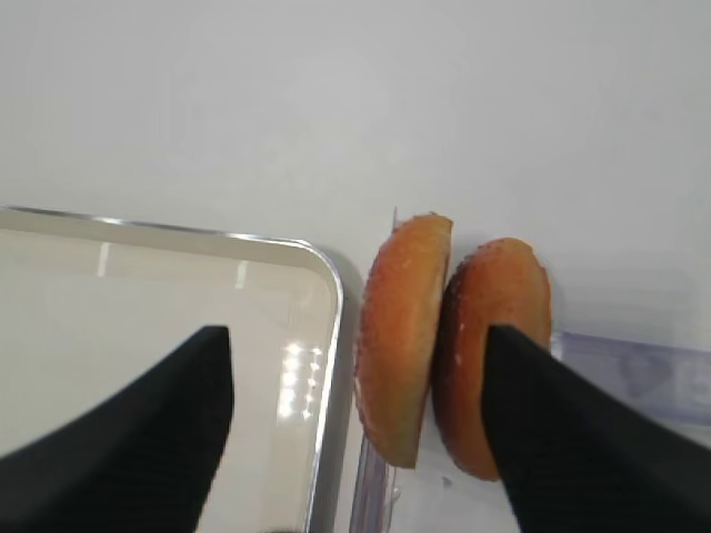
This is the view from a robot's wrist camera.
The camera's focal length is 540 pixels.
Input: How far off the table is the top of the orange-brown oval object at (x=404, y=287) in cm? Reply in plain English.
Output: Its top is 11.2 centimetres up.
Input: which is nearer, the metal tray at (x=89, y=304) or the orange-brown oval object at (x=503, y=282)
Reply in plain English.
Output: It looks like the orange-brown oval object is nearer.
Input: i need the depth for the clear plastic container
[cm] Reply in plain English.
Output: That's 25.4 centimetres.
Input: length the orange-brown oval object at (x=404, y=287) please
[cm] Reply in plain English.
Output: 8.3 centimetres end to end.
